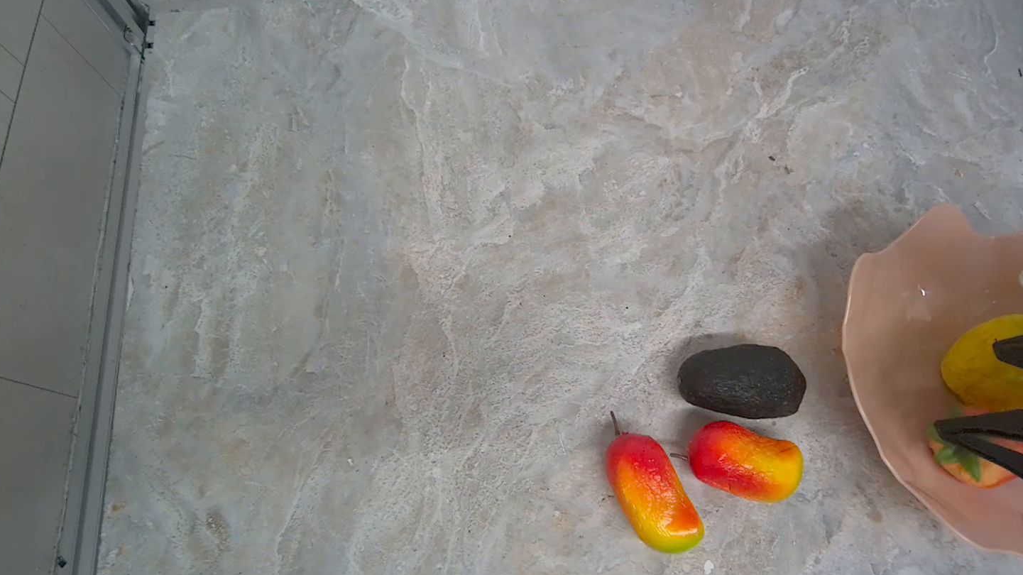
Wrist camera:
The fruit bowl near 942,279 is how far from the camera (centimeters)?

About 41.4 cm.

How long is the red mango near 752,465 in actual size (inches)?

About 3.1 in.

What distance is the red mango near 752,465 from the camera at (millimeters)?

About 333 mm.

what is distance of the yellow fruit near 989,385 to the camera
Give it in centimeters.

About 35.5 cm.

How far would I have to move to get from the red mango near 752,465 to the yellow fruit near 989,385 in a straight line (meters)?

About 0.193 m.

